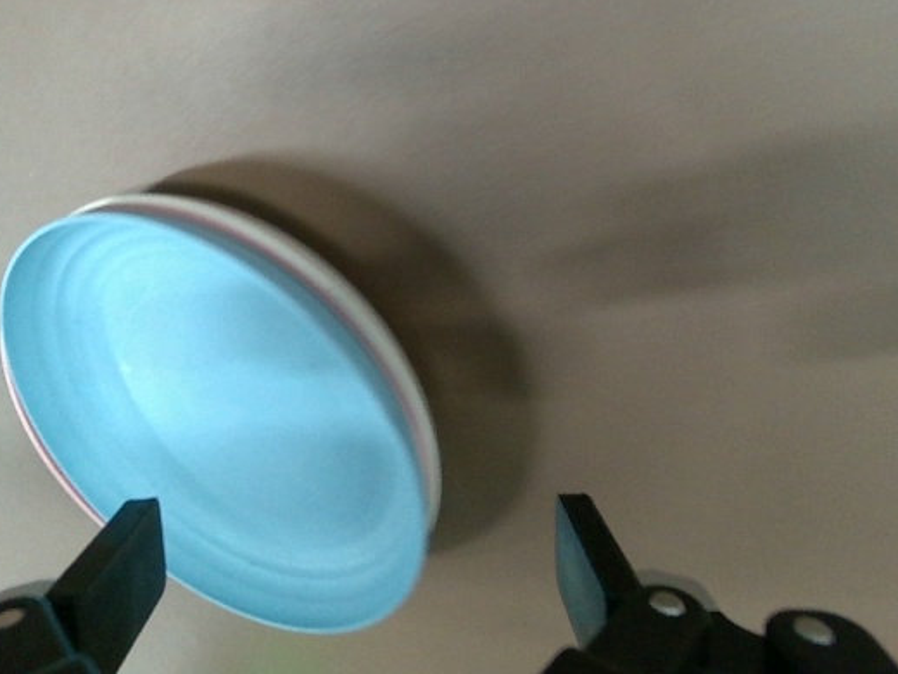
Prompt: whats the distance gripper tips -> the blue plate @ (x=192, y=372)
[centimetres] Round it. Leave out the unit.
Response: 14

